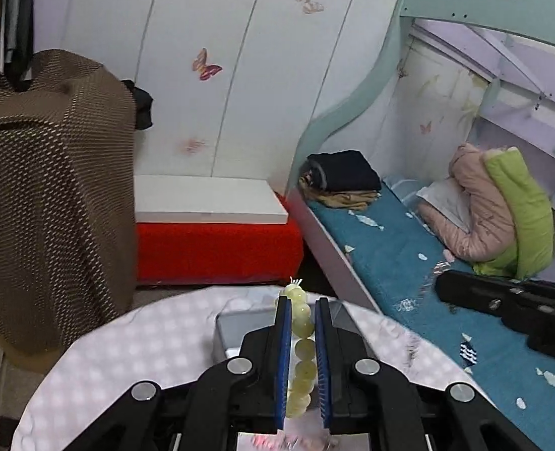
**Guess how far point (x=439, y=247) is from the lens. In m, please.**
1.250 meters.

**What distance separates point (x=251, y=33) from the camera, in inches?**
42.1 inches.

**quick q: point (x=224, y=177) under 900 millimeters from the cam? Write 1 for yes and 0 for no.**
0

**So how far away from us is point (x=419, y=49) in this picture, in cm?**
127.2 centimeters.

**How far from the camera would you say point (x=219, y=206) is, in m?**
1.190 meters.

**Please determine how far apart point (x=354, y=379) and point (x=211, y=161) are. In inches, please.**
53.4 inches.

